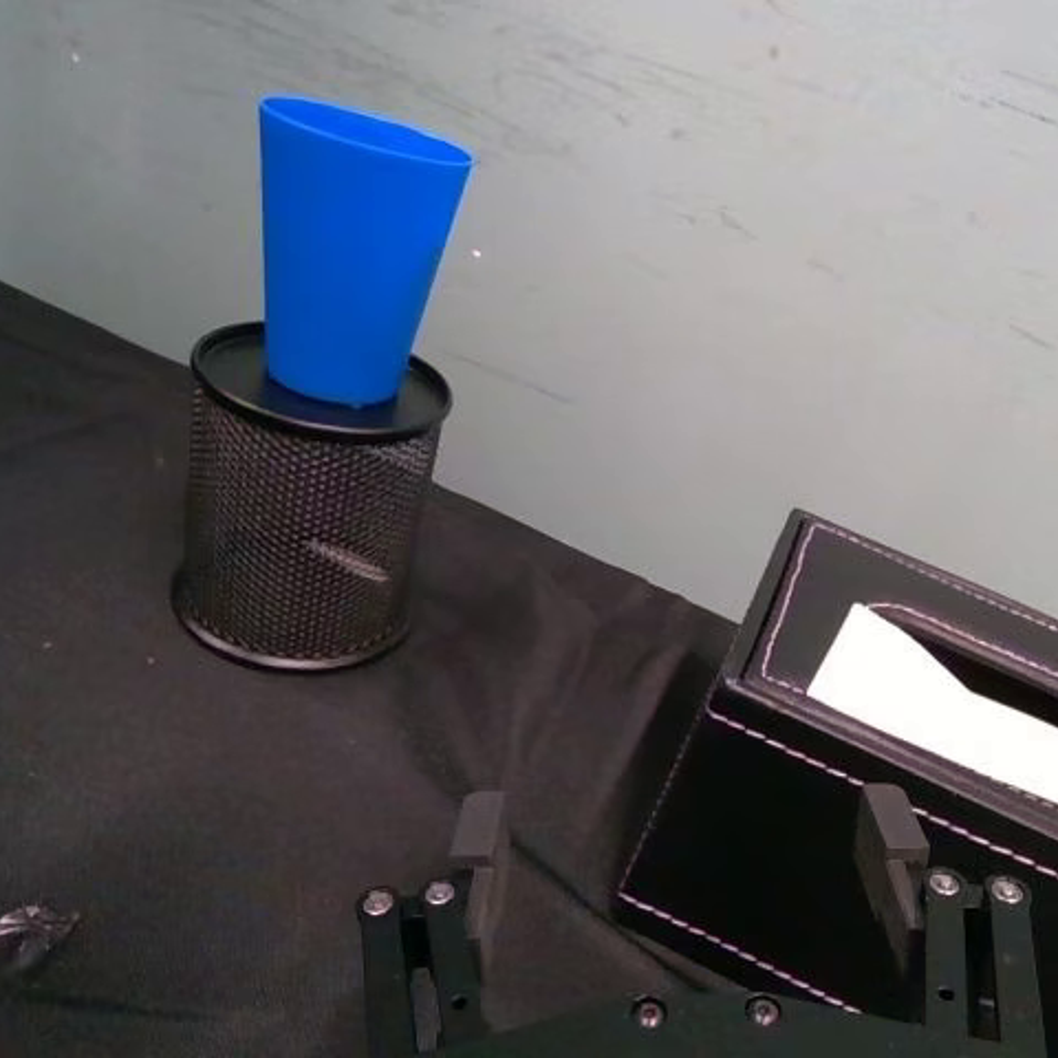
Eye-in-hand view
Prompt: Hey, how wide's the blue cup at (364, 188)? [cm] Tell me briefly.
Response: 5.0cm

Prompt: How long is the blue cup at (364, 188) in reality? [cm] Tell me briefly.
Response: Roughly 9.4cm at its longest.

